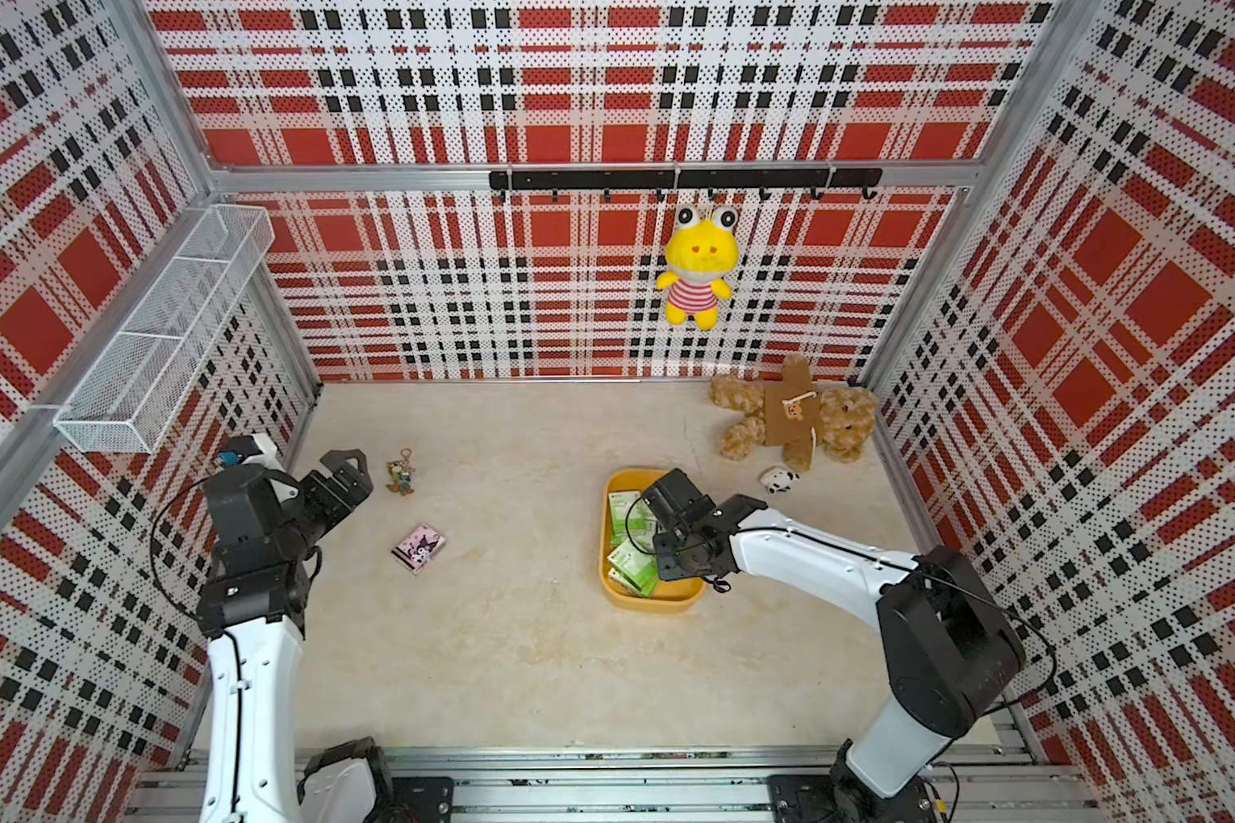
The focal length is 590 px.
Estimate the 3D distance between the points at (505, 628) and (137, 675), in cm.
49.1
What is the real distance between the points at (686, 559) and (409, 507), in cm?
53.5
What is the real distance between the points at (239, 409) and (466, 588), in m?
0.506
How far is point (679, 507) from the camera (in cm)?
72.2
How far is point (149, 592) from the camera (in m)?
0.800
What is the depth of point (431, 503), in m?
1.057
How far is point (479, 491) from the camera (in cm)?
107.7
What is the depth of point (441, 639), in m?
0.898
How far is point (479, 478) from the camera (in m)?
1.098
